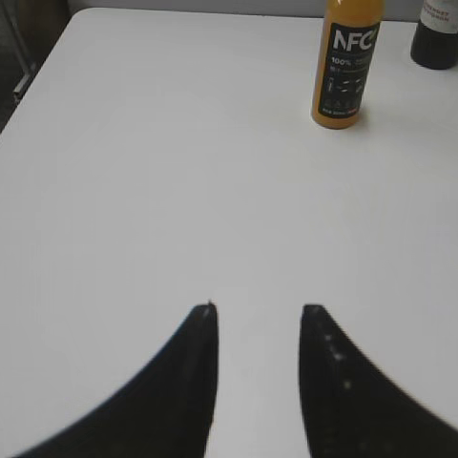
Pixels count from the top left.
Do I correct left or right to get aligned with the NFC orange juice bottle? Right
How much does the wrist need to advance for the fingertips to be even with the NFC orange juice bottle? 14.0 inches
